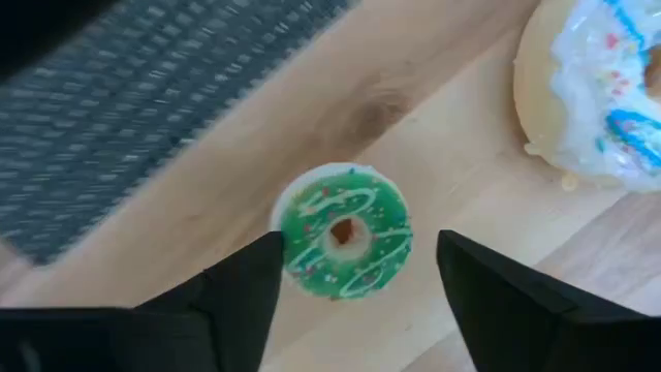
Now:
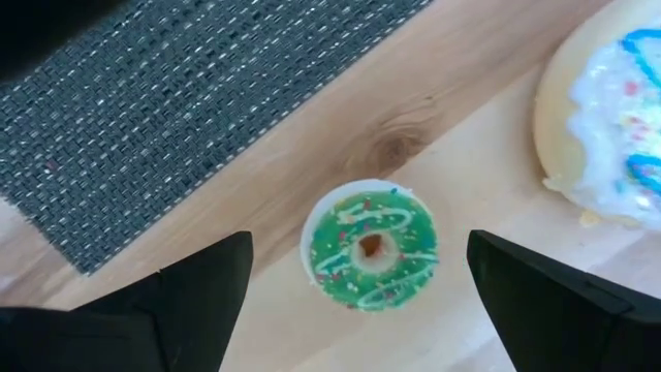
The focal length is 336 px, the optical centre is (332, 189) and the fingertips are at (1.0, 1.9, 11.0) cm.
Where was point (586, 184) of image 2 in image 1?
[567, 145]
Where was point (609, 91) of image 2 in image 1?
[590, 44]
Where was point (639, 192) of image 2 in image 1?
[620, 150]
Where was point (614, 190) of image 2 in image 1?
[595, 149]
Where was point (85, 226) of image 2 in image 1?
[34, 215]
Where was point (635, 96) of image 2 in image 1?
[616, 49]
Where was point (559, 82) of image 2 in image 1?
[538, 40]
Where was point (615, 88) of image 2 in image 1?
[595, 41]
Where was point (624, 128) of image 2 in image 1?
[605, 83]
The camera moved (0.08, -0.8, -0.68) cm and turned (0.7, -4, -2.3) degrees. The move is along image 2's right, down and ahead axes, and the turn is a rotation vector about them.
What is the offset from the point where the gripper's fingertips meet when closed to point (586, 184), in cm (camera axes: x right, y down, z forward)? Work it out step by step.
Match in image 1: (567, 145)
Lens distortion: small
Corrected for the turn = (567, 145) rotated by (-0.7, 4, 2.3) degrees = (605, 157)
Disparity in y = 157 - 184 = -27 px
Pixels from centre = 157 - 189 = -32 px
Depth = (focal length · move down - pixels from centre · move ahead) / disparity = (336 · (-0.8) - (-32) · (-0.68)) / (-27) = (-268.8 - 21.76) / (-27) = -290.56 / (-27) = 10.8 cm
Right of the camera = (x - centre x) · depth / focal length = (586 - 332) · 10.8 / 336 = 8.2 cm
Down from the camera = (y - centre y) · depth / focal length = (184 - 189) · 10.8 / 336 = -0.2 cm
From the fingertips = (right, down, depth) - fingertips = (8.2, -0.2, 10.8) - (1.0, 1.9, 11.0) = (7.2, -2.1, -0.2) cm
Would the fingertips close on that exact spot? no
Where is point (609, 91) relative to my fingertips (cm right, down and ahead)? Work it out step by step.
Match in image 1: (590, 44)
Lens distortion: small
Corrected for the turn = (590, 44) rotated by (-0.7, 4, 2.3) degrees = (634, 52)
Disparity in y = 52 - 91 = -39 px
Pixels from centre = 52 - 189 = -137 px
Depth = (focal length · move down - pixels from centre · move ahead) / disparity = (336 · (-0.8) - (-137) · (-0.68)) / (-39) = (-268.8 - 93.16) / (-39) = -361.96 / (-39) = 9.3 cm
Right of the camera ≈ 7.8 cm
Down from the camera ≈ -2.8 cm
From the fingertips = (right, down, depth) - fingertips = (7.8, -2.8, 9.3) - (1.0, 1.9, 11.0) = (6.8, -4.7, -1.7) cm
Would the fingertips close on that exact spot? no
